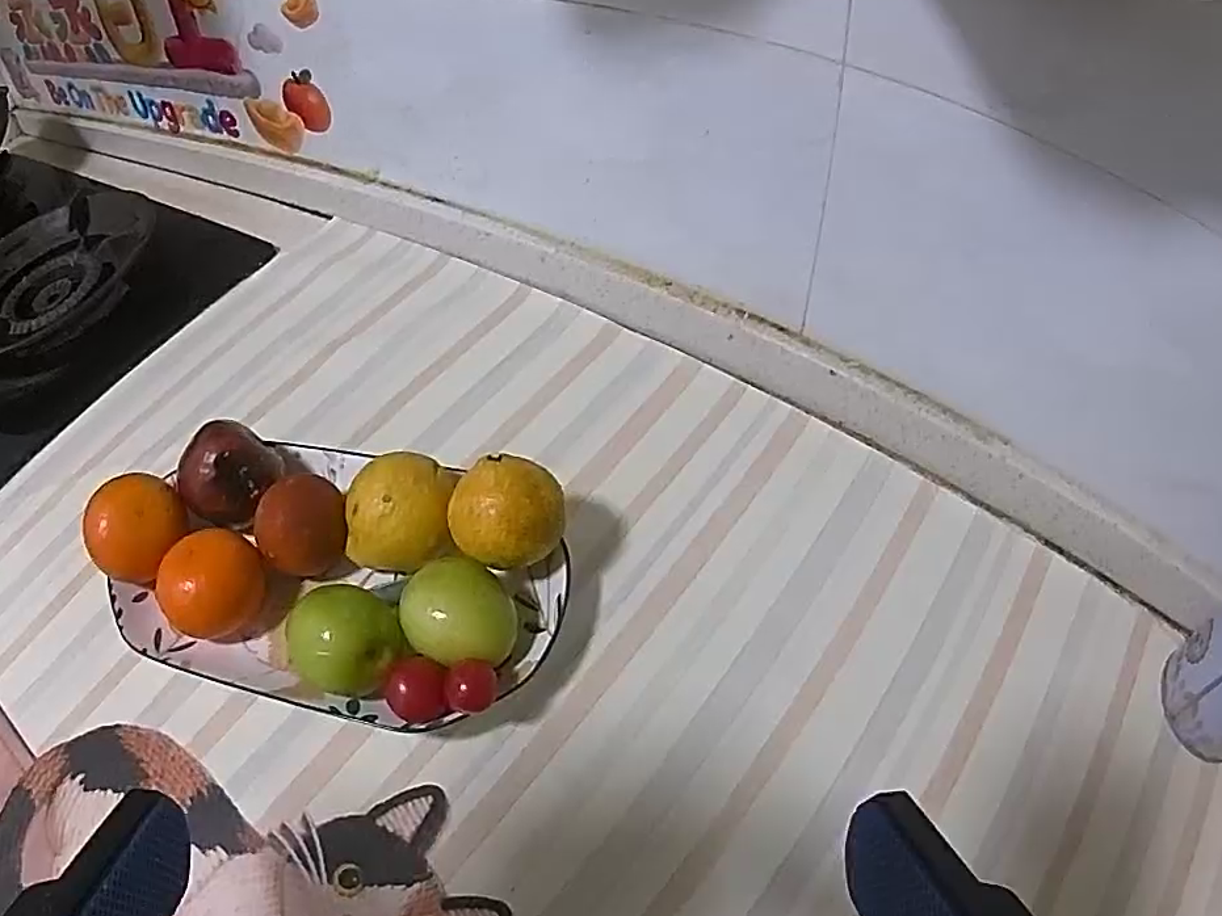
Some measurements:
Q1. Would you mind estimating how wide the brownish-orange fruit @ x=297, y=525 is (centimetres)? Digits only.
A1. 5.0

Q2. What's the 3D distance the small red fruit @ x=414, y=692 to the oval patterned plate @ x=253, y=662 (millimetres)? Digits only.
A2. 107

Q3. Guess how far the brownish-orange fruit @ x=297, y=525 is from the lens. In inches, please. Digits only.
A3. 16.6

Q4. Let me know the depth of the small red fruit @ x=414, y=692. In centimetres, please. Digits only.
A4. 37.5

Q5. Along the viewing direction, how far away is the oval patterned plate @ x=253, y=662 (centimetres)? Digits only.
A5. 42.5

